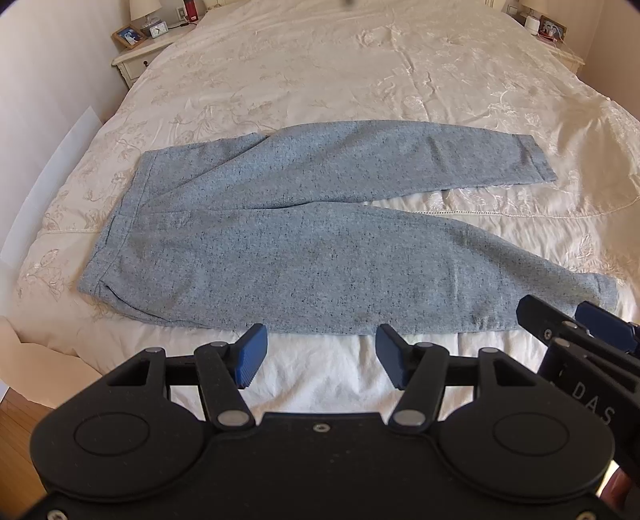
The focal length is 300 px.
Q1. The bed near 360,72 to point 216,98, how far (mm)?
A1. 379 millimeters

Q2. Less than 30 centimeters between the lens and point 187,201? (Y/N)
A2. N

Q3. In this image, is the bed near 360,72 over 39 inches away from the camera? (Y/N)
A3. N

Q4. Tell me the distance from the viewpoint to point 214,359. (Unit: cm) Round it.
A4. 9 centimeters

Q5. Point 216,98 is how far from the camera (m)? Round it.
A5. 0.63 meters

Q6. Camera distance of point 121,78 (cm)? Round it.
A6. 139 centimeters

